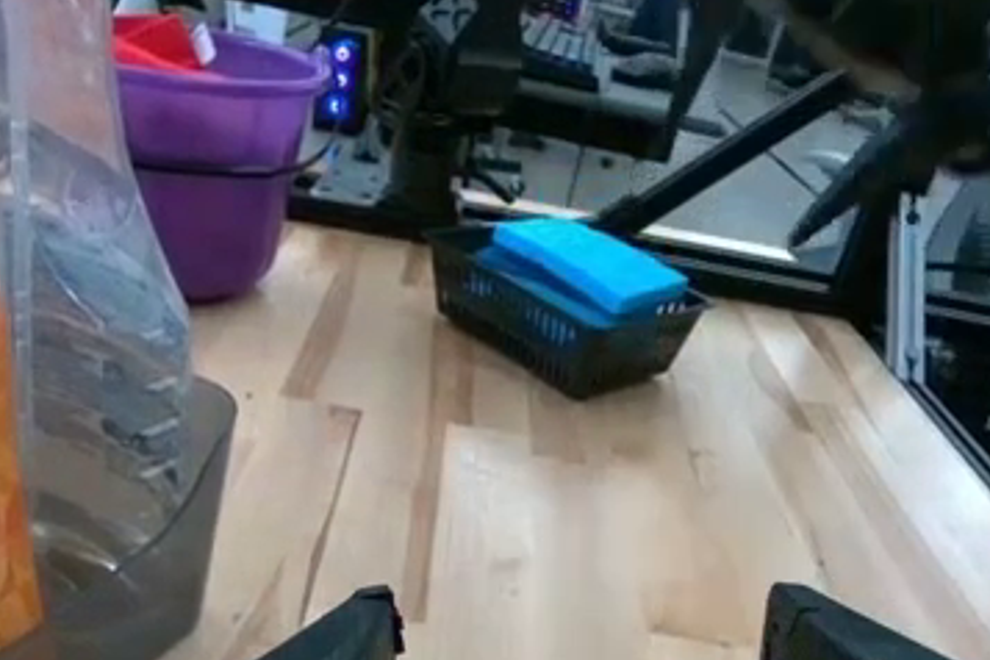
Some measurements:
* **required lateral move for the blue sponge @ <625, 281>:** right
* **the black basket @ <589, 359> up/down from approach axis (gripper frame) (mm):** down 59
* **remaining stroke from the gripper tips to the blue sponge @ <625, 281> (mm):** 425
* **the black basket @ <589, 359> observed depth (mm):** 501
